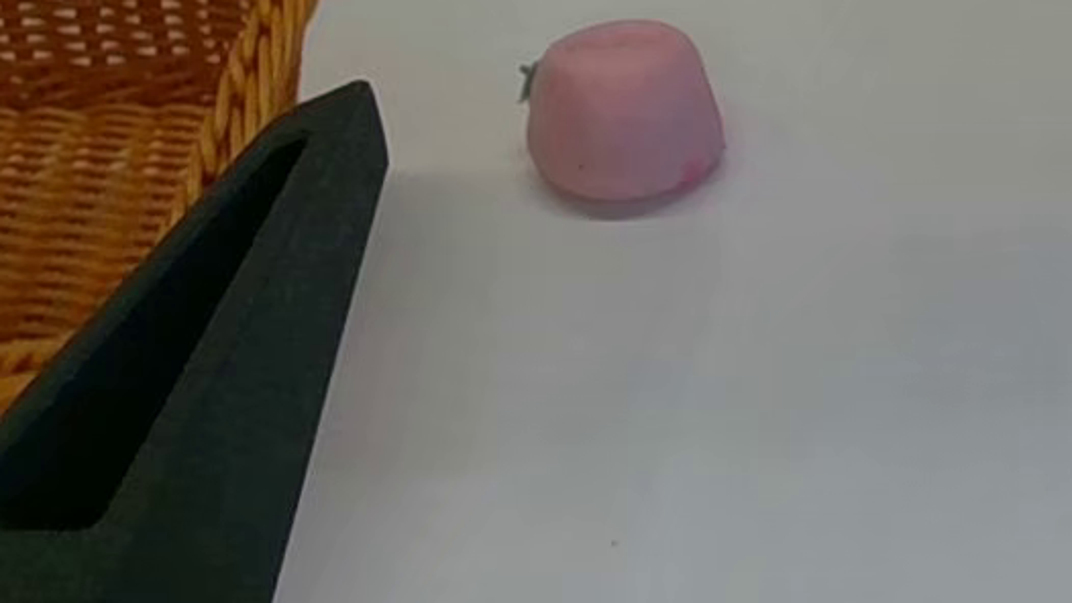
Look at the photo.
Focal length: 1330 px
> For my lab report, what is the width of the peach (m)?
0.064 m
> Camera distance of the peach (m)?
0.426 m
